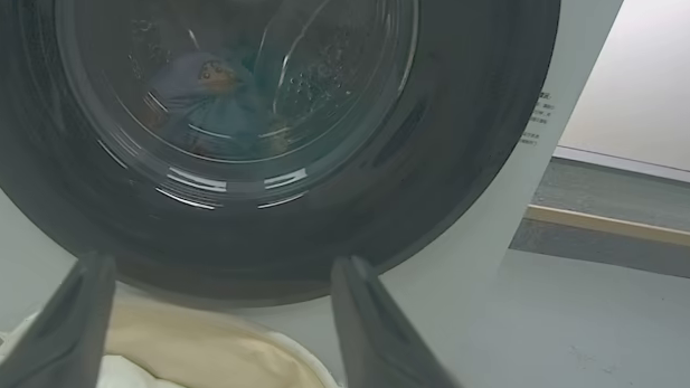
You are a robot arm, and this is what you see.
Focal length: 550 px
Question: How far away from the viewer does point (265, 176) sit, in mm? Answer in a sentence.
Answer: The distance from the camera to point (265, 176) is 540 mm.

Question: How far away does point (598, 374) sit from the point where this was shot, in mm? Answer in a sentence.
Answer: Looking through the camera, point (598, 374) is about 1003 mm away.

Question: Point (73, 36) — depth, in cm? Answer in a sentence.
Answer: Point (73, 36) appears at a camera distance of 44.3 cm.

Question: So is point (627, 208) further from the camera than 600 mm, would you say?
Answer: yes

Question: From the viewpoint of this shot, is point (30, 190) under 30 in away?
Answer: yes

